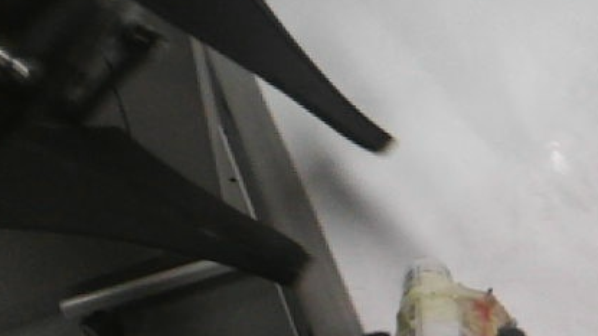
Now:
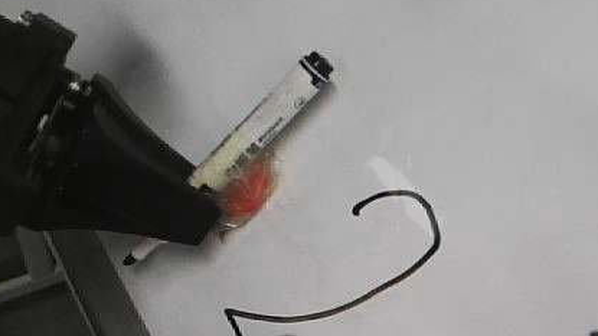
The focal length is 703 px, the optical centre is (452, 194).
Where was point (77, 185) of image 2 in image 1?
moved
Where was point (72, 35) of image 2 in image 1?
moved
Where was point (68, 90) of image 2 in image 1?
moved
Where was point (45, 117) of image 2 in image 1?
moved
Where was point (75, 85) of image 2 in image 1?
moved
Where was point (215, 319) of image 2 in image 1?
out of view
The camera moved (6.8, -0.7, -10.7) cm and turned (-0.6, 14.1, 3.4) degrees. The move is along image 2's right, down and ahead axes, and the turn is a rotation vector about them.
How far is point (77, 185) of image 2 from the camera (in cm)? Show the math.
Match in image 1: it moved, so can't triangulate
Estimated depth ≈ 27.3 cm
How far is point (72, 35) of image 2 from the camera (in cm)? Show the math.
Match in image 1: it moved, so can't triangulate
Estimated depth ≈ 28.3 cm
